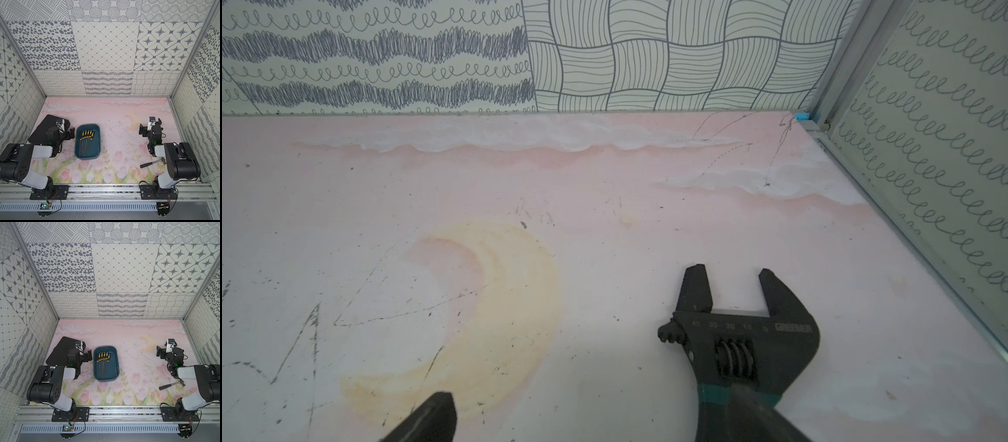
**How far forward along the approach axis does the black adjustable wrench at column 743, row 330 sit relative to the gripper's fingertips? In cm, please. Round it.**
7 centimeters

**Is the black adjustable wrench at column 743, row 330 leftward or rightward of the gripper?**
Right

